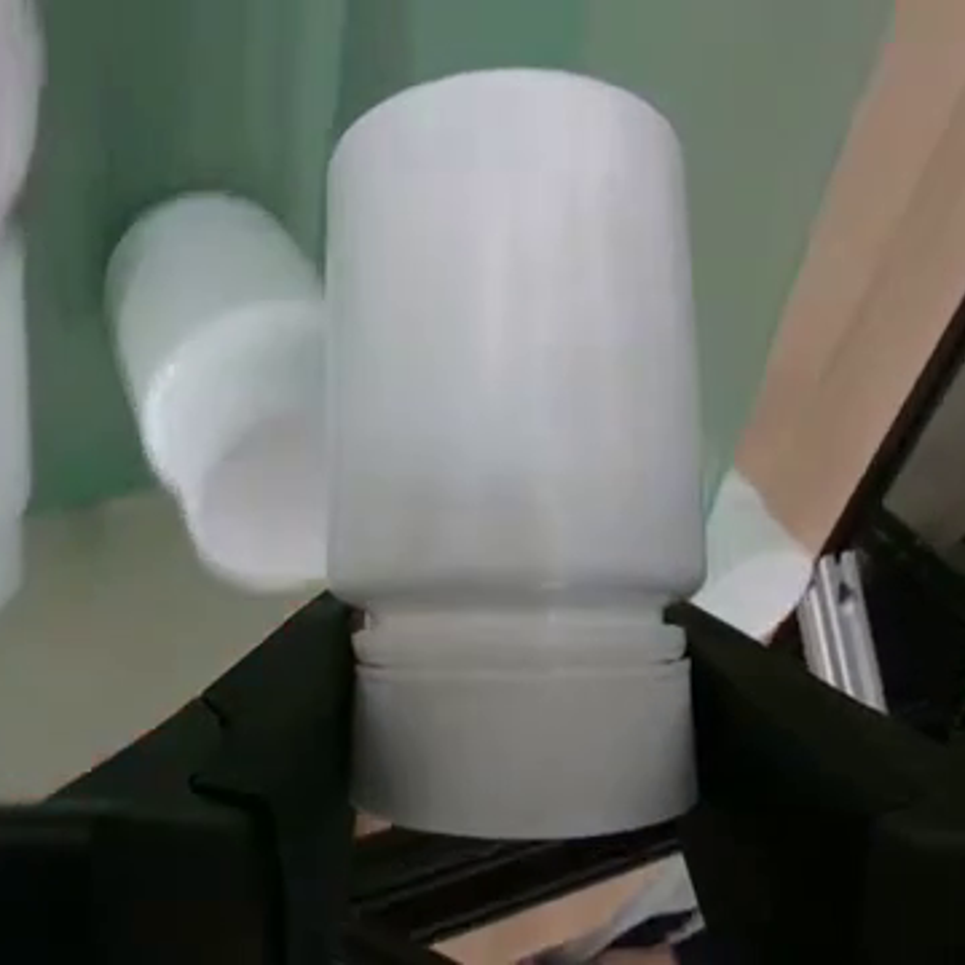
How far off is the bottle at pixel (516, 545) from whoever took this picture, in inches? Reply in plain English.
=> About 3 inches.
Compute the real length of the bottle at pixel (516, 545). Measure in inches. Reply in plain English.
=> Roughly 3 inches at its longest.
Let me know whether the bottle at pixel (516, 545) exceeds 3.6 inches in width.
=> no
